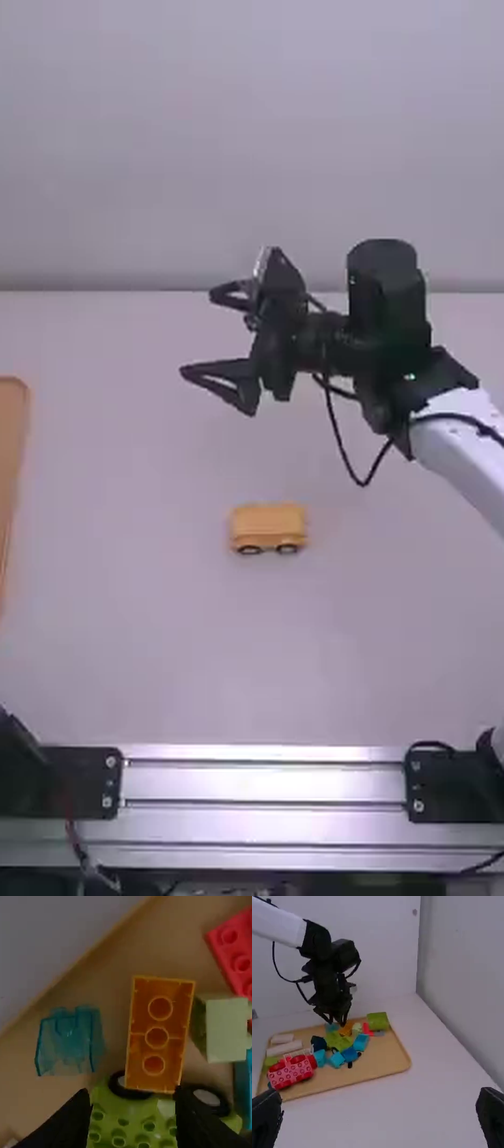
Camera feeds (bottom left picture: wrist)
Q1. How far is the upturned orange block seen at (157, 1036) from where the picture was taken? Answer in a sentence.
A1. The upturned orange block seen at (157, 1036) appears at a camera distance of 11.7 cm.

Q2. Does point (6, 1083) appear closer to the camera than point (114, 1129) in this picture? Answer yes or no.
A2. No.

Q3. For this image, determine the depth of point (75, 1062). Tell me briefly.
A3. Point (75, 1062) lies at roughly 12.7 cm from the camera.

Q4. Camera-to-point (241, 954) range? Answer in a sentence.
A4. From where the picture was taken, point (241, 954) is about 11.0 cm away.

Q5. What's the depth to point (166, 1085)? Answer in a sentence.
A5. The distance from the camera to point (166, 1085) comes out to 12.1 cm.

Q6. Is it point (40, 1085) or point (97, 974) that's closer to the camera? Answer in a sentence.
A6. In this photo, of point (40, 1085) and point (97, 974), the one closer to the camera is point (97, 974).

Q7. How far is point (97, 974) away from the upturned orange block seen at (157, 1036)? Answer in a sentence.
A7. In the real scene, point (97, 974) and the upturned orange block seen at (157, 1036) are separated by 5.4 cm, point to point.

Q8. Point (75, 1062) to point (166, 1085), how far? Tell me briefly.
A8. The 3D distance between point (75, 1062) and point (166, 1085) comes to 5.7 cm.

